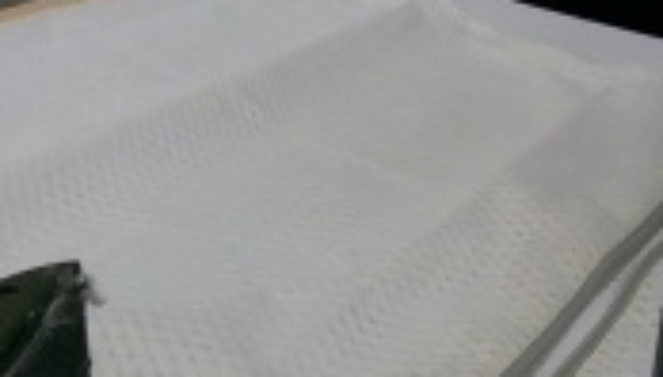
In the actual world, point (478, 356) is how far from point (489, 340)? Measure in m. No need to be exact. 0.01 m
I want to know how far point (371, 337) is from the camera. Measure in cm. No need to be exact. 28 cm
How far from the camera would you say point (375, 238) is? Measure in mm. 334 mm
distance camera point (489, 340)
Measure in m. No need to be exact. 0.28 m
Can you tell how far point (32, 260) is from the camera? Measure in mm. 302 mm
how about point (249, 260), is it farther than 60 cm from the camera no
